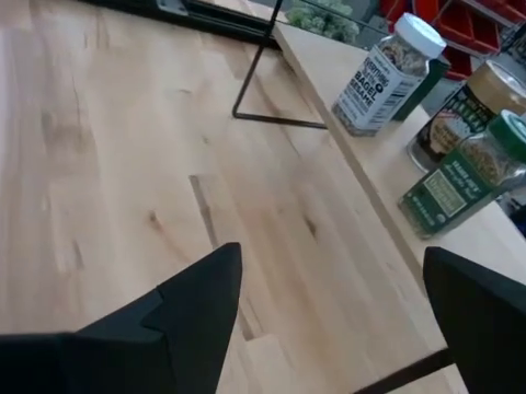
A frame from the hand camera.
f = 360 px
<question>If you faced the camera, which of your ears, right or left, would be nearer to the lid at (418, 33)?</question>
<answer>left</answer>
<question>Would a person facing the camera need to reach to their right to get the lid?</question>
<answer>no</answer>
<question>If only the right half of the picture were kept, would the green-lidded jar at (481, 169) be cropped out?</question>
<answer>no</answer>
